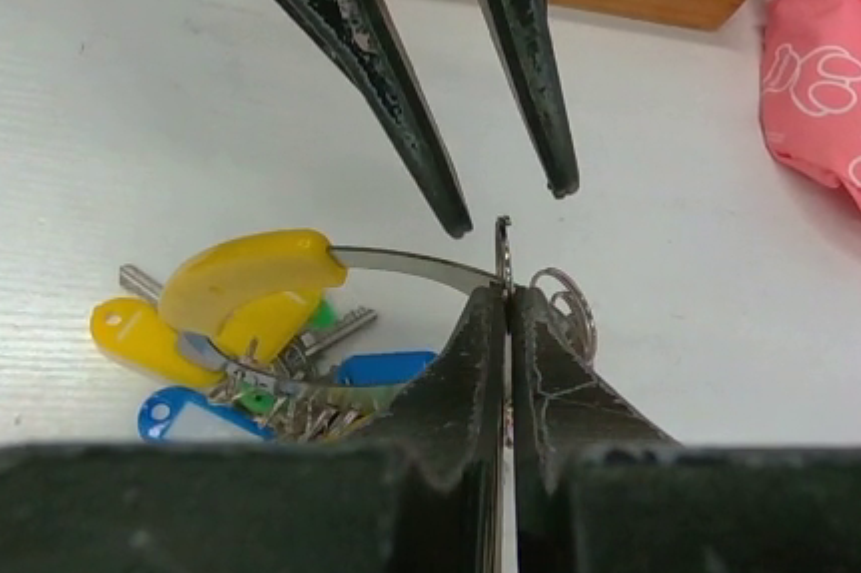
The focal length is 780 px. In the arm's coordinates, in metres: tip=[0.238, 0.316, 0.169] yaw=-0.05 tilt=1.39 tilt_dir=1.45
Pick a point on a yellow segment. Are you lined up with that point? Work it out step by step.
Yellow segment: at (128, 330)
Going straight down, the gripper lands at: (339, 452)
Gap right in the image ≈ -0.077 m
Gap up in the image ≈ 0.034 m
Image right, in the arm's axes = (cos(yaw), sin(yaw)) = (cos(-0.05), sin(-0.05)) = (0.999, -0.050)
Image up, in the arm's axes = (-sin(yaw), cos(yaw)) = (0.050, 0.999)
Move = gap right × image right + gap up × image up = -0.077 × (0.999, -0.050) + 0.034 × (0.050, 0.999) = (-0.075, 0.038) m
Target = tip + move = (0.238, 0.316) + (-0.075, 0.038) = (0.163, 0.354) m
Distance to move = √((-0.075)² + 0.038²) = 0.084 m
Lined up (within 0.02 m)? 0.084 ≥ 0.02, so no
